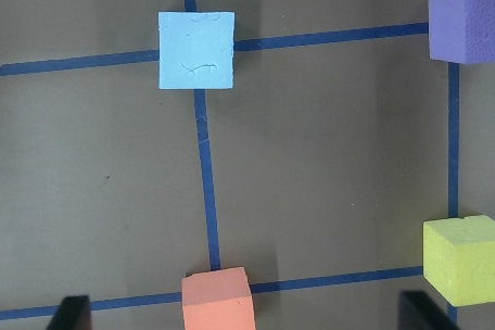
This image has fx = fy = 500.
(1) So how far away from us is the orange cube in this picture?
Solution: approximately 425 mm
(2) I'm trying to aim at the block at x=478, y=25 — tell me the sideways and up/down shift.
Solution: right by 198 mm / up by 107 mm
